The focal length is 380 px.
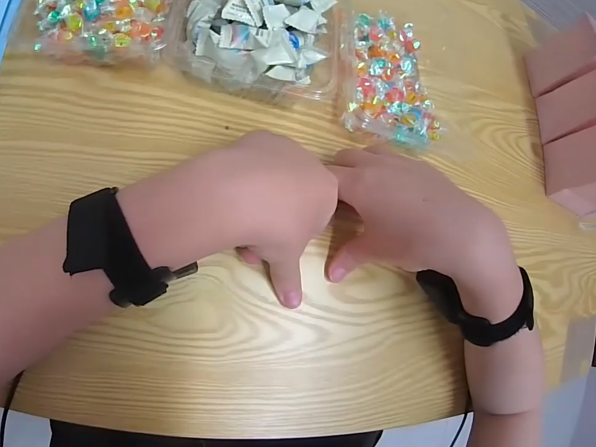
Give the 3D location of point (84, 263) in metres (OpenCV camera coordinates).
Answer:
(-0.097, 0.019, 0.153)

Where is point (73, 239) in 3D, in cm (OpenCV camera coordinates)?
(-10.5, 0.8, 15.7)

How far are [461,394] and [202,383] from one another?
0.875 feet

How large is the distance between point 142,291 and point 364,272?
0.190 m

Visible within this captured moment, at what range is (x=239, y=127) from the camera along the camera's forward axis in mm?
295

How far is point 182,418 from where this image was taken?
247 mm

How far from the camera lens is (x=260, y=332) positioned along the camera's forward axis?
0.278 m

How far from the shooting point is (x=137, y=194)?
0.576 ft

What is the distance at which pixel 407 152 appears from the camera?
34.7 cm

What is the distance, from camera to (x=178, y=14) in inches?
10.12

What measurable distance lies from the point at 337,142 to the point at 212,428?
255mm

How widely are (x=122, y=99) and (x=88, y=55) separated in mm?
47

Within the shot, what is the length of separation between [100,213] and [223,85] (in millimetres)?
172

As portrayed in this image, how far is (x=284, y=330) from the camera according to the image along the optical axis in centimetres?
28.5

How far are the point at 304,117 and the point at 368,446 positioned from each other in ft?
1.380

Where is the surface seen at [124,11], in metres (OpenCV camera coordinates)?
(-0.115, -0.155, 0.220)

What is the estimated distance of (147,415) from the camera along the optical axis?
0.237 metres

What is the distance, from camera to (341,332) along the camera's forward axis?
302 mm
